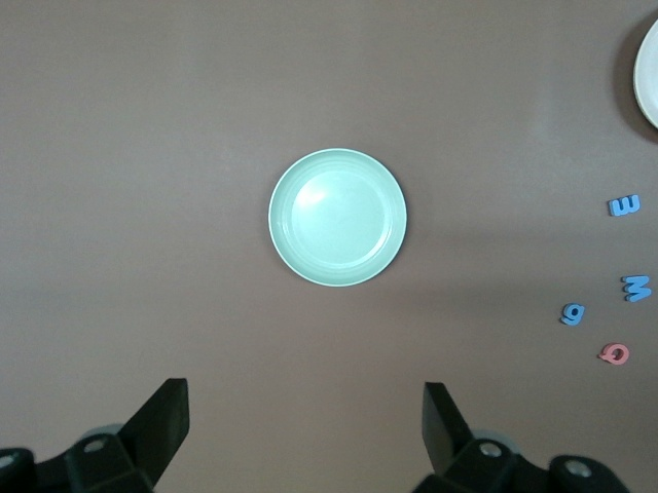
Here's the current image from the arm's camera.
[request] How far should you strafe to line up with the green plate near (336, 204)? (Unit: centimeters)
[reply] Maybe 1.6 cm to the right.
[request] Robot, how far forward along the gripper's axis is the green plate from your fingertips? (Unit: centimeters)
[reply] Looks like 43.8 cm.
